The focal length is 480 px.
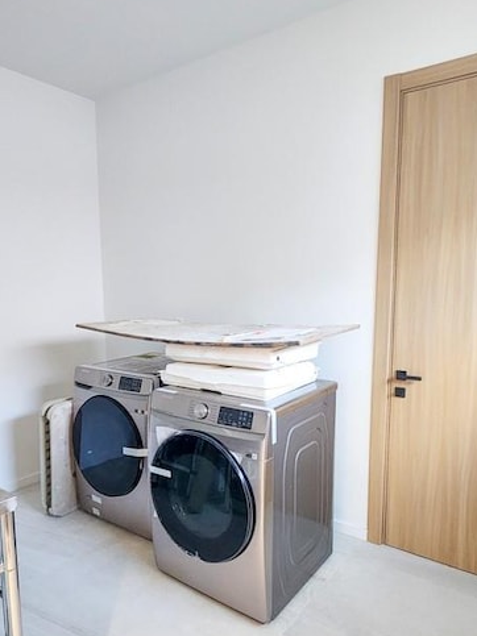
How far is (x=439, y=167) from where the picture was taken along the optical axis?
218cm

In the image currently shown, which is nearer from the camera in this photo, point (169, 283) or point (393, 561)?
point (393, 561)

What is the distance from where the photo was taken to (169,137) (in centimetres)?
310

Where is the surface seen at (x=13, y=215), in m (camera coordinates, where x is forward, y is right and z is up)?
(3.04, -1.42, 0.64)

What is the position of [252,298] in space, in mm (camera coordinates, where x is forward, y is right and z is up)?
(2789, 77, 106)

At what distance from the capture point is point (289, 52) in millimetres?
2560

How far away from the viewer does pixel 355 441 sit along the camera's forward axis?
8.10ft

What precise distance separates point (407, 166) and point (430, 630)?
2.00 meters

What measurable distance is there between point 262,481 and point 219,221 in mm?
1639

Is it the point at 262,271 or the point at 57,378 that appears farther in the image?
the point at 57,378

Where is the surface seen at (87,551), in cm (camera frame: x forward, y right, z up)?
(242, -80, -123)

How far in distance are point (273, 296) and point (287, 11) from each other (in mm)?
1408

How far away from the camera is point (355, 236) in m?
2.43

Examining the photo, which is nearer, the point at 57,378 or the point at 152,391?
the point at 152,391

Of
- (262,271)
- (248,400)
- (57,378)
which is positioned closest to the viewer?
(248,400)

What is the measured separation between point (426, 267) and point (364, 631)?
5.19 feet

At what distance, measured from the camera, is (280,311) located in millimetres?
2683

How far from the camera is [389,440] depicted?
2.37 metres

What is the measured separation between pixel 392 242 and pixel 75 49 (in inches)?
80.9

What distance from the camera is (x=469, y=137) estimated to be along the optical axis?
6.89 feet

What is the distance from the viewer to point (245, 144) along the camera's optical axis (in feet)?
9.00

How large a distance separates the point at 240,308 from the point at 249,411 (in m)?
1.09

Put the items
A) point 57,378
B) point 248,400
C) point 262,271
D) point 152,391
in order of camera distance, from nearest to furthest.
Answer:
point 248,400 → point 152,391 → point 262,271 → point 57,378
